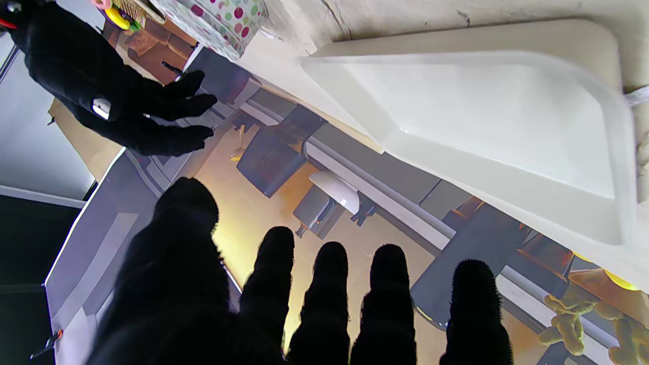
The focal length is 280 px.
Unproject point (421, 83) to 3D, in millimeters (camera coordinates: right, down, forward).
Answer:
(105, -101, 268)

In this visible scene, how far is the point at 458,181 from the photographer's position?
0.338 metres

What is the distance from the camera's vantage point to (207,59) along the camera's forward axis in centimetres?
103.5

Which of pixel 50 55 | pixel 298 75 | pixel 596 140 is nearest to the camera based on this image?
pixel 596 140

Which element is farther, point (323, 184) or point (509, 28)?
point (323, 184)

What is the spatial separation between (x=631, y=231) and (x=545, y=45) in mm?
154

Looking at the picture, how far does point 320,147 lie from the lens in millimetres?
677

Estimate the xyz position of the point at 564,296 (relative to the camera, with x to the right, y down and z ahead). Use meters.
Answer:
(0.375, 0.163, 0.408)

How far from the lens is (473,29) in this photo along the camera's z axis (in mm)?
160

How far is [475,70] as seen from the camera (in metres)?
0.201

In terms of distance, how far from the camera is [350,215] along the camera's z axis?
1.921 ft

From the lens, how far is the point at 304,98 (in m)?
0.741

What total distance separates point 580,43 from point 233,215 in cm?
70.6

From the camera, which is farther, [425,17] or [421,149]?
[421,149]

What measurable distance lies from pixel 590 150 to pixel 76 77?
0.409 metres

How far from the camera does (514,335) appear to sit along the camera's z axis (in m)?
0.413

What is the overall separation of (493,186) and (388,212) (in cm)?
26.0

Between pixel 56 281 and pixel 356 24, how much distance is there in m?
1.389

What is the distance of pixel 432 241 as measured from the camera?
1.649 ft

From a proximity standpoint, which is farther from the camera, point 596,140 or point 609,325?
point 609,325

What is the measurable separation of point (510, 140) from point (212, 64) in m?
1.033

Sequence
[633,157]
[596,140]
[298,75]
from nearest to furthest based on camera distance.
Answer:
[633,157] < [596,140] < [298,75]

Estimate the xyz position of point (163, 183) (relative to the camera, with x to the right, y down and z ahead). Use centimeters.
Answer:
(-50.0, -1.6, 91.9)
